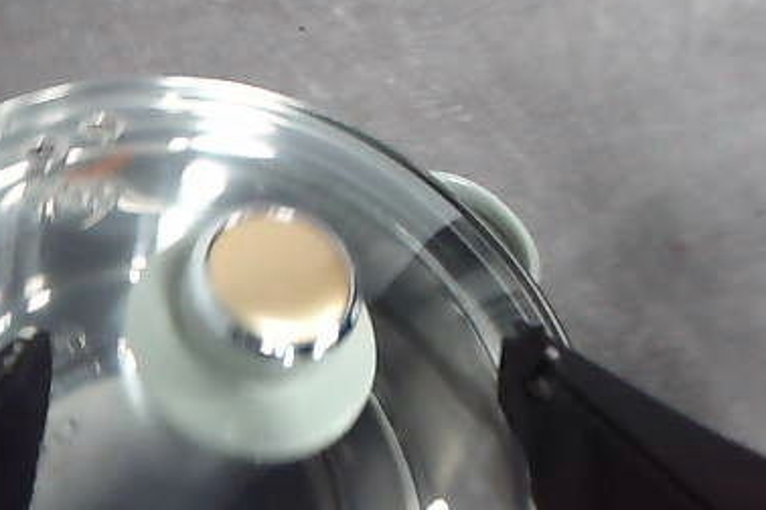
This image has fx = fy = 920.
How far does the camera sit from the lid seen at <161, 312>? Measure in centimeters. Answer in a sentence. The lid seen at <161, 312> sits 24.8 cm from the camera.
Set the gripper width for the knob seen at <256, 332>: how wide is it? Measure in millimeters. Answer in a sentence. The real width of the knob seen at <256, 332> is roughly 61 mm.
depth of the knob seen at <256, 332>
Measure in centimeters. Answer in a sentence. The knob seen at <256, 332> lies at roughly 22.4 cm from the camera.
